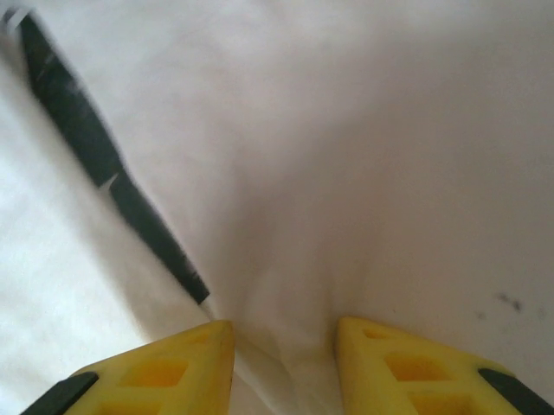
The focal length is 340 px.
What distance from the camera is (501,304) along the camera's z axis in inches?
3.20

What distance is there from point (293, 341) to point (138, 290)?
1.99 inches

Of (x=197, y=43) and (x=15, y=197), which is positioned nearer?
(x=197, y=43)

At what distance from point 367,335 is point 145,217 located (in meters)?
0.071

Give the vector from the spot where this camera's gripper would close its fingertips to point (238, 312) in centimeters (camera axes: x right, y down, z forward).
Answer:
(-1.3, -0.5, 0.7)

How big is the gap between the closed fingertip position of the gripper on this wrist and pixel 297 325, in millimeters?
5

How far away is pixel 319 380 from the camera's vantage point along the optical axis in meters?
0.097

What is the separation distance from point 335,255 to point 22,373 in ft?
0.415

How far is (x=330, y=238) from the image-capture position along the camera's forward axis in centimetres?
9.0

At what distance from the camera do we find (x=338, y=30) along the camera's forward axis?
0.082 metres

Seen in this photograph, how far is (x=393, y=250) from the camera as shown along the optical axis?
0.086 m

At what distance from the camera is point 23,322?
12.4 centimetres

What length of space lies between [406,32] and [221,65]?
0.046 metres

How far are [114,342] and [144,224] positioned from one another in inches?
1.71

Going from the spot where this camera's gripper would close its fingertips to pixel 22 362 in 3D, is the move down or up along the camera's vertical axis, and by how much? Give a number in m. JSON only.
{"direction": "down", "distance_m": 0.022}

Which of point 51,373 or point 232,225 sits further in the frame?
point 51,373

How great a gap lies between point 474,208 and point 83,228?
113 millimetres

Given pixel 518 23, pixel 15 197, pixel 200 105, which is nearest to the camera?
pixel 518 23

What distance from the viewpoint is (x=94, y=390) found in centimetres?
5.9

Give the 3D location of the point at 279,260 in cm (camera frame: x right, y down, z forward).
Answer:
(0.1, 1.4, 9.6)

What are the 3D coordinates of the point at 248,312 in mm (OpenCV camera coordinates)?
(-8, 29, 99)

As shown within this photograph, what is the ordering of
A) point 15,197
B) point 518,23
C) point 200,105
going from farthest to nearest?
point 15,197
point 200,105
point 518,23

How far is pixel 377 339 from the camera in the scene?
0.252ft

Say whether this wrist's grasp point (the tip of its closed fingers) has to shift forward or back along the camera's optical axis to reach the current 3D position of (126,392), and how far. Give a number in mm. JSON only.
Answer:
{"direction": "back", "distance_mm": 35}

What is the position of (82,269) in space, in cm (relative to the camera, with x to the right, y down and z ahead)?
(-6.4, 1.9, 11.2)

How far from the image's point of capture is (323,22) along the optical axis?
0.270 feet
